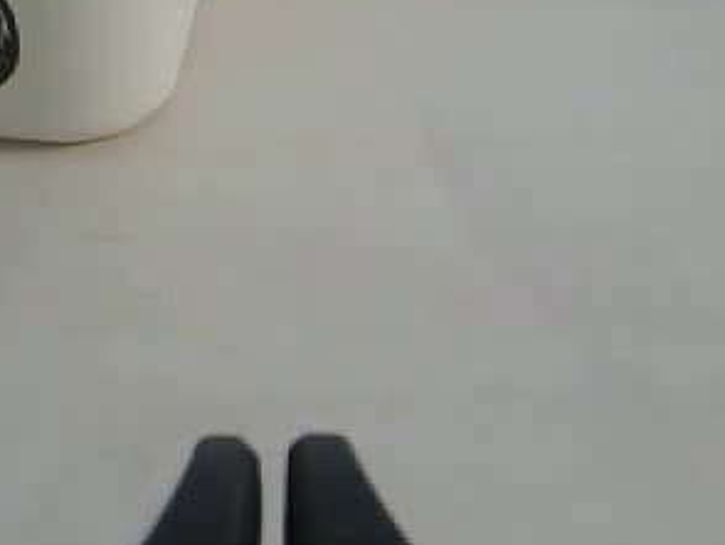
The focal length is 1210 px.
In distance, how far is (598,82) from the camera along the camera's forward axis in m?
0.543

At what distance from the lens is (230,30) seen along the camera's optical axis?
1.807 ft

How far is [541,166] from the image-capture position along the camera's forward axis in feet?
1.597

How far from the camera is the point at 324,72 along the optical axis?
0.529 meters

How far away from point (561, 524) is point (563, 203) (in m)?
0.156

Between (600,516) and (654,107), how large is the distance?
23.4 centimetres

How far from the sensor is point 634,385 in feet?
1.294

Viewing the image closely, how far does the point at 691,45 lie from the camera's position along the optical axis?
57.7 centimetres

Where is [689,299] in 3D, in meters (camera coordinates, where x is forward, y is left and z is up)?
(0.429, -0.112, -0.009)

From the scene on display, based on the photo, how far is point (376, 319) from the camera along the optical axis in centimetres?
40.7

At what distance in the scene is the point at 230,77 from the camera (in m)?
0.520

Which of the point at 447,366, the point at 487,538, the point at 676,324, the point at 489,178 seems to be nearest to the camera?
the point at 487,538

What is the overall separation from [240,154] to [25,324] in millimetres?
123

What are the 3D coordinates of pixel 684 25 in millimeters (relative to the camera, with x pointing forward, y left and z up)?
(592, -155, 119)

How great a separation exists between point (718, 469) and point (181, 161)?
22.4 cm

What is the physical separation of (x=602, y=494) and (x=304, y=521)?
0.894 ft

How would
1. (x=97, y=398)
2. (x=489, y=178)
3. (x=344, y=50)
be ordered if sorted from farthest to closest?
(x=344, y=50)
(x=489, y=178)
(x=97, y=398)

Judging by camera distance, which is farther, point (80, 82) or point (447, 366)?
point (80, 82)

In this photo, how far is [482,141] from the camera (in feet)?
1.632

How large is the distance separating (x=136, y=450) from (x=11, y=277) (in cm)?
9.0

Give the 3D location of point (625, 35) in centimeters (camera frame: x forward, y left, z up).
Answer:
(57.8, -12.4, 11.2)

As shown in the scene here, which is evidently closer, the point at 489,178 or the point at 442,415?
the point at 442,415

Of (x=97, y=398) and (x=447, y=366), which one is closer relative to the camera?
(x=97, y=398)
